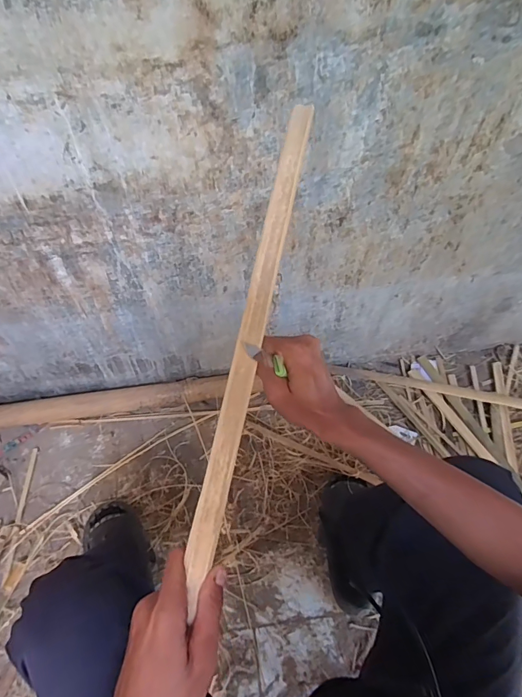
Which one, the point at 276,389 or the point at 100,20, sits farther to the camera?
the point at 100,20

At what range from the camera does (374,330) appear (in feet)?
3.638

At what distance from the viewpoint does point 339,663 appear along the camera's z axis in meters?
0.829

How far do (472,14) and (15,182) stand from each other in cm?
67.6

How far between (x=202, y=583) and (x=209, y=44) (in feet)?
1.986

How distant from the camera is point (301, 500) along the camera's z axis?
992 mm

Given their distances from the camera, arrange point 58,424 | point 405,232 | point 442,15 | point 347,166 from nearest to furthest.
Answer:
point 442,15 < point 347,166 < point 405,232 < point 58,424

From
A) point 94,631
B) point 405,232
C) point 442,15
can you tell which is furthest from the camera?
point 405,232

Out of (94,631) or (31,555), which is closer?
(94,631)

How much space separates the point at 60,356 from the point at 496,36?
3.357 feet

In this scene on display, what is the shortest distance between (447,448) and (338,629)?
500mm

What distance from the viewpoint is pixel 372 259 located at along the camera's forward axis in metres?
0.877

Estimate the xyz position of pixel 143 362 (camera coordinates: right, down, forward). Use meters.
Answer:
(-0.319, 0.040, 1.083)

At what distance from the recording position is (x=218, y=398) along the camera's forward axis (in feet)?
3.723

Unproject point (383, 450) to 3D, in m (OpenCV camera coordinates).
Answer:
(0.125, 0.106, 0.419)

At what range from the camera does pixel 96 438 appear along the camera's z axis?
1.088 meters

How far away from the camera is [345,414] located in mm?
439

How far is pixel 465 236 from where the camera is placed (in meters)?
0.861

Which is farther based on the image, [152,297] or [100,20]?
[152,297]

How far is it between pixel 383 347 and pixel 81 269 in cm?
82.8

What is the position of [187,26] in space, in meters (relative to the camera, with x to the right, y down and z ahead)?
(-0.090, -0.388, 0.496)

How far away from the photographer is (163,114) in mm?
575

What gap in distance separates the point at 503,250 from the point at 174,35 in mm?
790
